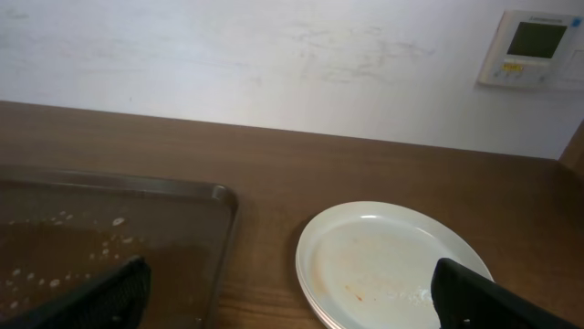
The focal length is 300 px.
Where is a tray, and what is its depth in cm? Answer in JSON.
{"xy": [84, 219], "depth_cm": 33.8}
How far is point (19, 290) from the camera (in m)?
0.257
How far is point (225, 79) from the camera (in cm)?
58.3
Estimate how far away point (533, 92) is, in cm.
56.9
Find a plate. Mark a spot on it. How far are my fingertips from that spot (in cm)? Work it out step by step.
Where the fingertips would meet: pixel (288, 272), depth ≈ 9.5 cm
Plate: pixel (374, 245), depth ≈ 33.2 cm
Forward = object depth − fingertip depth = 33.2 − 9.5 = 23.7 cm
Right of the fingertips ≈ 9.6 cm
Down from the fingertips ≈ 5.7 cm
Straight-line distance = √(forward² + right² + down²) = √(23.7² + 9.6² + 5.7²) = 26.2 cm
